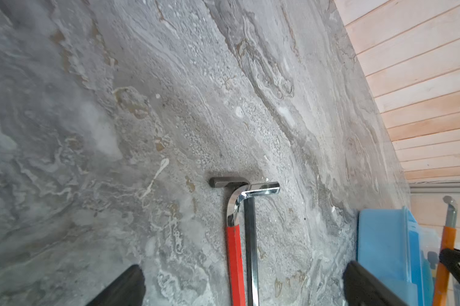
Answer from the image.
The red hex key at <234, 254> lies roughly 8 centimeters from the fingertips.
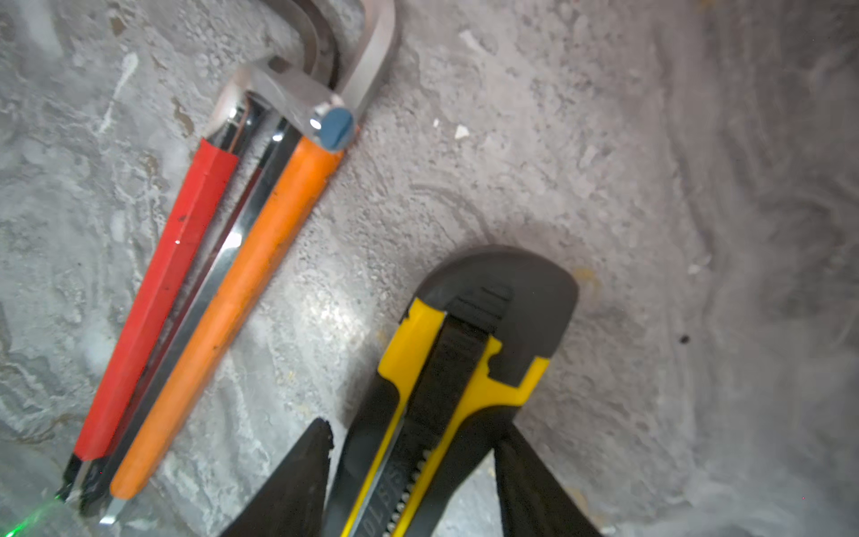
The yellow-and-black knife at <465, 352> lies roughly 4 centimeters from the fingertips.
